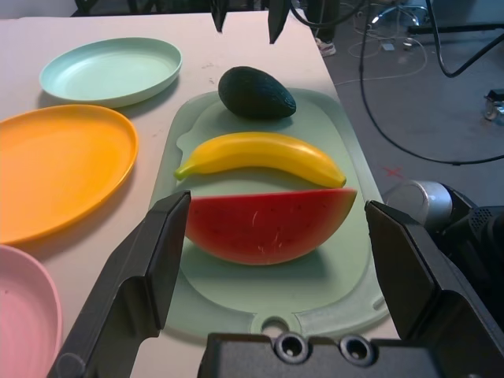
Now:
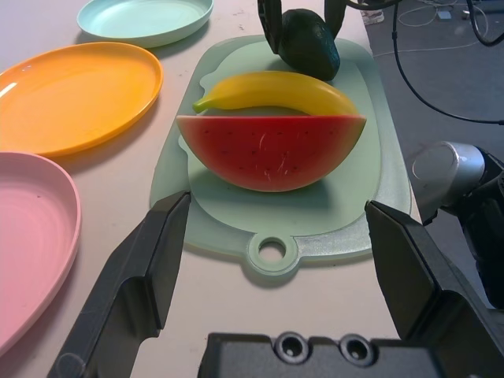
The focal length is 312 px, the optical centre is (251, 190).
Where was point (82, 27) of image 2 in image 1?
[45, 88]
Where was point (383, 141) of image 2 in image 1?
[365, 197]
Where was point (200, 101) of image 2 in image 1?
[181, 167]
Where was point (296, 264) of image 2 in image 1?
hidden
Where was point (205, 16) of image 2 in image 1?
[176, 72]
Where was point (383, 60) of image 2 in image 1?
[338, 90]
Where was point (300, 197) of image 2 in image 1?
[295, 266]
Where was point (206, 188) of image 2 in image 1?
[197, 265]
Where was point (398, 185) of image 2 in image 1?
hidden
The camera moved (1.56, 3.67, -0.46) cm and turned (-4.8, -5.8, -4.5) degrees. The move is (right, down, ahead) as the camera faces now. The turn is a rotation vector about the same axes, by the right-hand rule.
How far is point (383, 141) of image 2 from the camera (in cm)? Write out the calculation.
Match in image 1: (365, 197)
Lens distortion: small
Without the rotation = (365, 197) rotated by (4.8, 5.8, 4.5) degrees = (402, 181)
Parallax in y = 181 − 141 = 40 px
Pixels from centre = 181 − 190 = -9 px
Depth = (focal length × move down − pixels from centre × move ahead) / parallax = (312 × 3.67 − (-9) × (-0.46)) / 40 = (1145.04 − 4.14) / 40 = 1140.9 / 40 = 28.5 cm
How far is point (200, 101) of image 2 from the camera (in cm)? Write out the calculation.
Match in image 1: (181, 167)
Lens distortion: small
Without the rotation = (181, 167) rotated by (4.8, 5.8, 4.5) degrees = (216, 137)
Parallax in y = 137 − 101 = 36 px
Pixels from centre = 137 − 190 = -53 px
Depth = (focal length × move down − pixels from centre × move ahead) / parallax = (312 × 3.67 − (-53) × (-0.46)) / 36 = (1145.04 − 24.38) / 36 = 1120.66 / 36 = 31.1 cm
